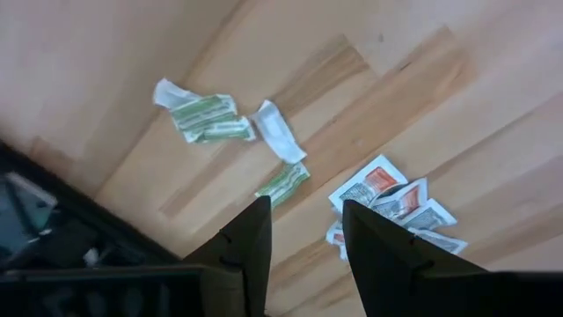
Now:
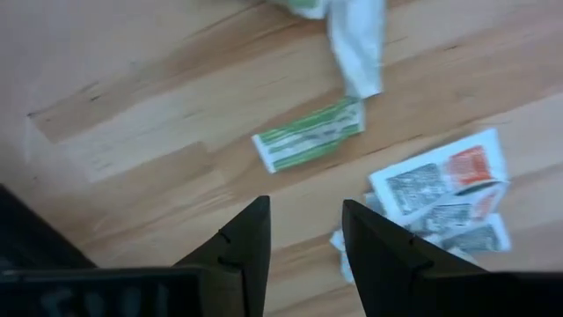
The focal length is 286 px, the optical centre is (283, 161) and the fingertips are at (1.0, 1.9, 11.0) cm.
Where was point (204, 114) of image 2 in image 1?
[228, 189]
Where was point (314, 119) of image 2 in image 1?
[279, 178]
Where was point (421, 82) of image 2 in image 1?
[326, 143]
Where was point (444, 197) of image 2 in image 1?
[374, 200]
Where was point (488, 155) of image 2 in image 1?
[387, 170]
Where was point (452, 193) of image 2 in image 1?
[377, 197]
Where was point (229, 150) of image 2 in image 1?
[247, 203]
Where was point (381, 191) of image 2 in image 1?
[337, 205]
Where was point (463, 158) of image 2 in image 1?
[373, 176]
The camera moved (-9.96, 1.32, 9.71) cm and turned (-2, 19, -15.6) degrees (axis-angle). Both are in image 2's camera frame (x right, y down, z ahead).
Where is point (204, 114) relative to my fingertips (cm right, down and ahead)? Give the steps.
Match in image 1: (228, 189)
Lens distortion: small
Without the rotation = (228, 189) rotated by (2, -19, 15.6) degrees = (115, 150)
Disparity in x = 115 - 204 = -89 px
Pixels from centre = 115 - 283 = -168 px
Depth = (focal length × move right - pixels from centre × move ahead) / disparity = (286 × (-9.96) - (-168) × 9.71) / (-89) = (-2848.56 - (-1631.28)) / (-89) = -1217.28 / (-89) = 13.7 cm
Right of the camera = (x - centre x) × depth / focal length = (204 - 283) × 13.7 / 286 = -3.8 cm
Down from the camera = (y - centre y) × depth / focal length = (114 - 161) × 13.7 / 286 = -2.3 cm
From the fingertips = (right, down, depth) - fingertips = (-3.8, -2.3, 13.7) - (1.0, 1.9, 11.0) = (-4.8, -4.2, 2.7) cm
Between the fingers? no
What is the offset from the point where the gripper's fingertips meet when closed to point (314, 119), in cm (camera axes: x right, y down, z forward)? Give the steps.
Match in image 1: (279, 178)
Lens distortion: small
Without the rotation = (279, 178) rotated by (2, -19, 15.6) degrees = (178, 153)
Disparity in x = 178 - 314 = -136 px
Pixels from centre = 178 - 283 = -105 px
Depth = (focal length × move right - pixels from centre × move ahead) / disparity = (286 × (-9.96) - (-105) × 9.71) / (-136) = (-2848.56 - (-1019.55)) / (-136) = -1829.01 / (-136) = 13.4 cm
Right of the camera = (x - centre x) × depth / focal length = (314 - 283) × 13.4 / 286 = 1.5 cm
Down from the camera = (y - centre y) × depth / focal length = (119 - 161) × 13.4 / 286 = -2.0 cm
From the fingertips = (right, down, depth) - fingertips = (1.5, -2.0, 13.4) - (1.0, 1.9, 11.0) = (0.5, -3.9, 2.4) cm
Between the fingers? no
